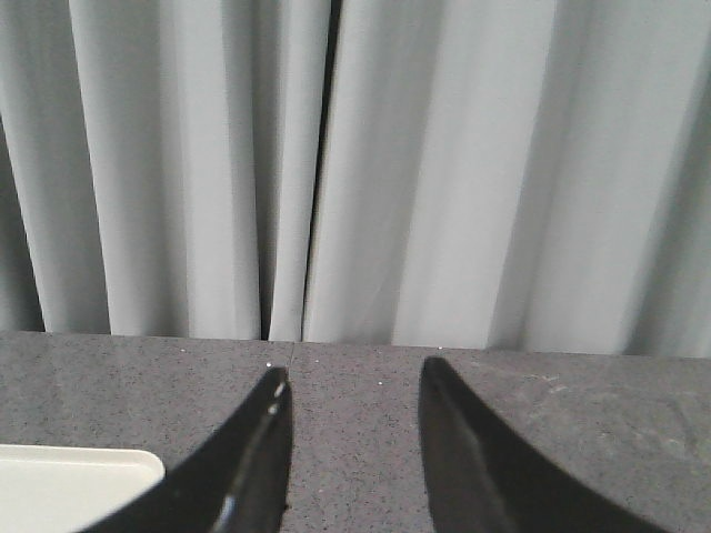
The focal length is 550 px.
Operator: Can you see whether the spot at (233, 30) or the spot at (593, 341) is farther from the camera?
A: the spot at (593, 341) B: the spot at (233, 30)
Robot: A
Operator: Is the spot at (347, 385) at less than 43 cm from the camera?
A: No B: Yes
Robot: A
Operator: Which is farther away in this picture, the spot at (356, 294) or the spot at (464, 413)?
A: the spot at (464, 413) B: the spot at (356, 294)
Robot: B
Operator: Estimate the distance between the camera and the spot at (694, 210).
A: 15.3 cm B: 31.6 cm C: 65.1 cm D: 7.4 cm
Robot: C
